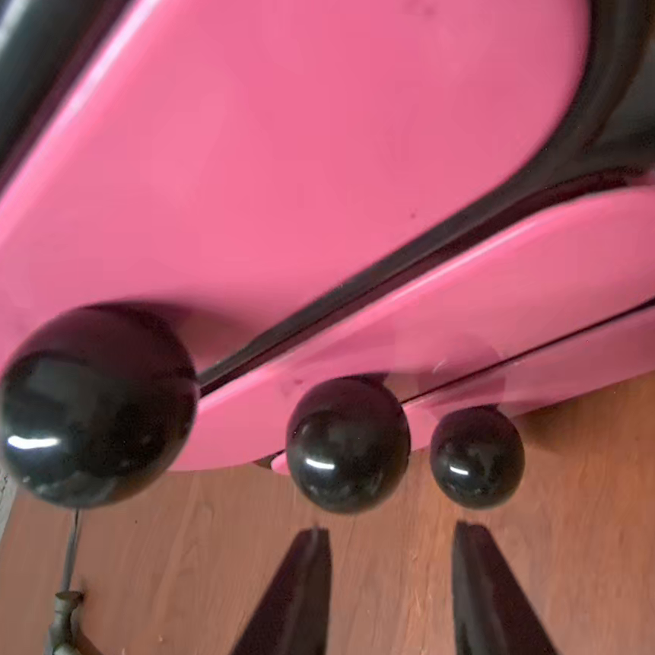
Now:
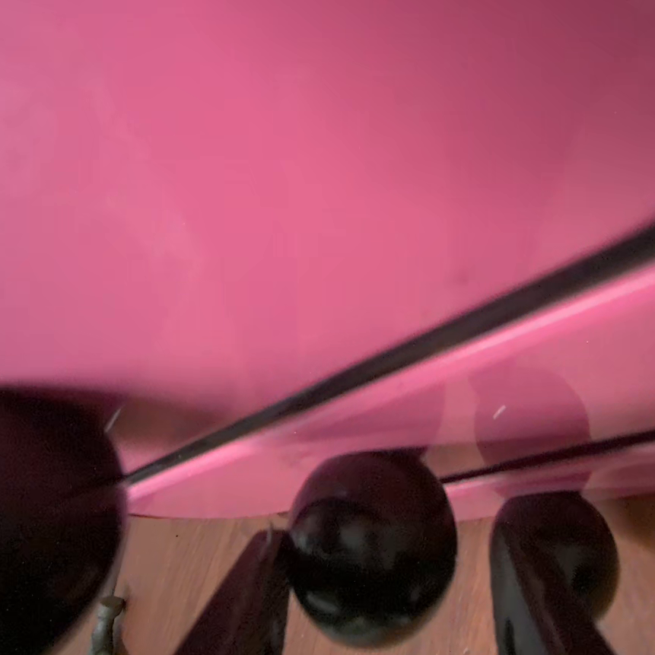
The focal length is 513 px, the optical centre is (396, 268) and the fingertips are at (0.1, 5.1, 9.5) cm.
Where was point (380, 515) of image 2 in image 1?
[356, 418]
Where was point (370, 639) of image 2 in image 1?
[349, 504]
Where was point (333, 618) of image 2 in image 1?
[326, 487]
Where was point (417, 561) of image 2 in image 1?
[382, 450]
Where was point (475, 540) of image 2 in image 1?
[418, 470]
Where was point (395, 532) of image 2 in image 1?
[367, 428]
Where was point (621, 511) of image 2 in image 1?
[528, 423]
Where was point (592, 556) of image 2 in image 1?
[505, 452]
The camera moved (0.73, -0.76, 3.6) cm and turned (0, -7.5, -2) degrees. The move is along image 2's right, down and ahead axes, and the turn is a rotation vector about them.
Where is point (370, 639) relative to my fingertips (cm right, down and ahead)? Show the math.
In image 1: (349, 504)
Lens distortion: small
With the camera's turn undone = (349, 504) rotated by (0, 7.5, 2) degrees = (408, 502)
Parallax in y = 502 - 639 = -137 px
Pixels from centre = 502 - 268 = 234 px
Depth = (focal length × move down - pixels from centre × move ahead) / parallax = (513 × (-0.76) - 234 × 3.6) / (-137) = (-389.88 - 842.4) / (-137) = -1232.28 / (-137) = 9.0 cm
Right of the camera ≈ -0.5 cm
Down from the camera ≈ 6.1 cm
Offset = (right, down, depth) - fingertips = (-0.5, 6.1, 9.0) - (0.1, 5.1, 9.5) = (-0.6, 1.0, -0.5) cm
Would the fingertips close on that exact spot? yes
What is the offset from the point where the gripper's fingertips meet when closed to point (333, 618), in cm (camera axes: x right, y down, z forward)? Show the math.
In image 1: (326, 487)
Lens distortion: small
With the camera's turn undone = (326, 487) rotated by (0, 7.5, 2) degrees = (386, 483)
Parallax in y = 483 - 618 = -135 px
Pixels from centre = 483 - 268 = 215 px
Depth = (focal length × move down - pixels from centre × move ahead) / parallax = (513 × (-0.76) - 215 × 3.6) / (-135) = (-389.88 - 774) / (-135) = -1163.88 / (-135) = 8.6 cm
Right of the camera ≈ -1.1 cm
Down from the camera ≈ 5.5 cm
Offset = (right, down, depth) - fingertips = (-1.1, 5.5, 8.6) - (0.1, 5.1, 9.5) = (-1.2, 0.4, -0.9) cm
Would the fingertips close on that exact spot? yes
